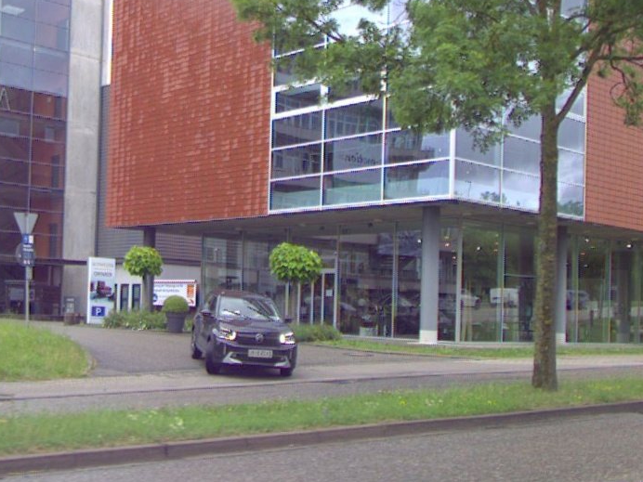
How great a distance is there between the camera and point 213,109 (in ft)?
112

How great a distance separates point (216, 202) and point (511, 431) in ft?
77.7

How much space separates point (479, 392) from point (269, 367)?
665 centimetres

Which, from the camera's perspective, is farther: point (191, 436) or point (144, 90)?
point (144, 90)

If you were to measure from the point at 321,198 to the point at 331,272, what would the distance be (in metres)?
4.92

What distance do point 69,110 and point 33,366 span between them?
1672 inches

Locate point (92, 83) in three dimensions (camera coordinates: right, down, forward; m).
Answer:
(-14.79, -9.92, 58.08)

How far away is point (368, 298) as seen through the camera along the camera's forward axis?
4087 centimetres

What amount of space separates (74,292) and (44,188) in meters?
7.27

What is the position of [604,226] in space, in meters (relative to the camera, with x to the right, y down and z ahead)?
(10.35, -0.52, 38.00)

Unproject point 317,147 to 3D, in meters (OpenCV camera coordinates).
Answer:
(-0.23, -2.93, 30.67)

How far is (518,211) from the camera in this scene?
32733 millimetres

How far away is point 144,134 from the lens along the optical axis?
36700 mm

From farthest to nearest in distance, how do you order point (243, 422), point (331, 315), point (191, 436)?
point (331, 315) → point (243, 422) → point (191, 436)

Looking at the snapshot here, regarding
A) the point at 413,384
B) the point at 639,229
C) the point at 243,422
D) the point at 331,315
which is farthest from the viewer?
the point at 639,229

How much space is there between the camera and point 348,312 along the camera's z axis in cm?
3573

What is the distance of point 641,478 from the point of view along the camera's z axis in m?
8.16

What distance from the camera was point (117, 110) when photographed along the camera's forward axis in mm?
37951

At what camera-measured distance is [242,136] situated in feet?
108

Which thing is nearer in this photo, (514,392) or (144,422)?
(144,422)

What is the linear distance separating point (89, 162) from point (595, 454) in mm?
52038

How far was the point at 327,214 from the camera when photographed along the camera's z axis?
113ft

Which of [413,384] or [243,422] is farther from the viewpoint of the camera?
[413,384]
